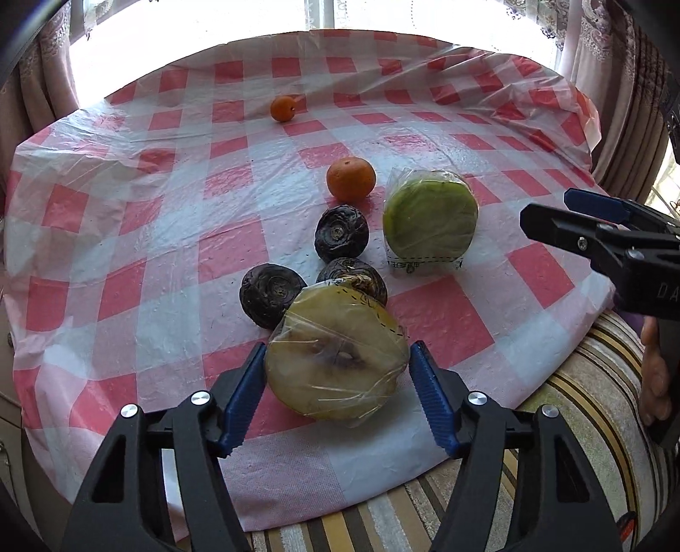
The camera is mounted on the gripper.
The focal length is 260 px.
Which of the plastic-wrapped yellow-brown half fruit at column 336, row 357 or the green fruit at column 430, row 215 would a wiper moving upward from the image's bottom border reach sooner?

the plastic-wrapped yellow-brown half fruit

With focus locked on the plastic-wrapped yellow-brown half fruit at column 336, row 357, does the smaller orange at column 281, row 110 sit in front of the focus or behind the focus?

behind the focus

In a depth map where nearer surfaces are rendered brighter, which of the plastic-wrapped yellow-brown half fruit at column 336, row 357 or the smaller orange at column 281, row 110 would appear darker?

the smaller orange

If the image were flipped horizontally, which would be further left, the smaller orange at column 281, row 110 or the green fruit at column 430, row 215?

the green fruit

